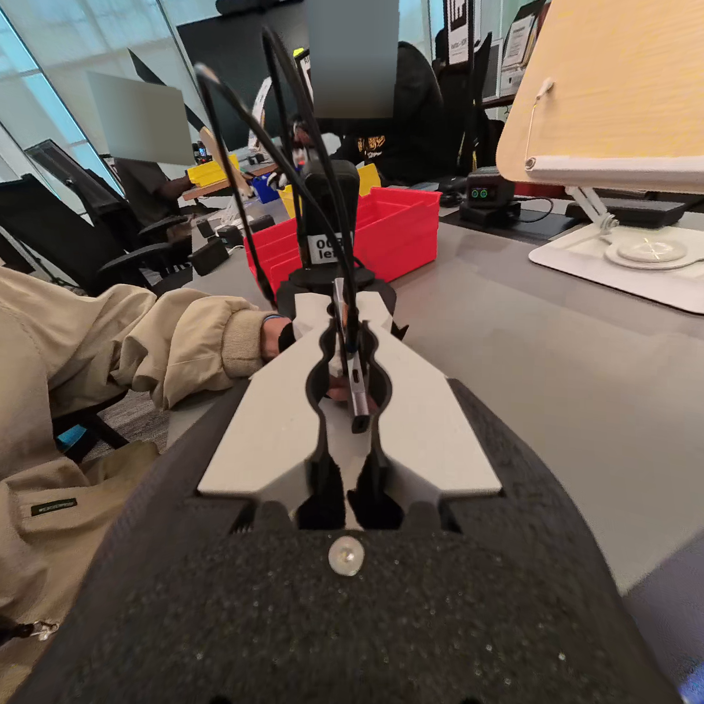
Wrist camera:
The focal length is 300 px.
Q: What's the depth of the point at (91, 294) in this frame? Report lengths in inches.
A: 41.9 inches.
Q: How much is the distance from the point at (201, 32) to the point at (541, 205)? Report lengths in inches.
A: 152.0 inches.
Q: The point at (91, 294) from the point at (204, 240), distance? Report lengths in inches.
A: 17.3 inches.
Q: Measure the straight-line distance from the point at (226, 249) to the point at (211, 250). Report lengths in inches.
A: 5.8 inches.
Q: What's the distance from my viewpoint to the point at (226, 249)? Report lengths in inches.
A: 38.0 inches.
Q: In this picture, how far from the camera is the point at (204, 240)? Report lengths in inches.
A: 46.8 inches.
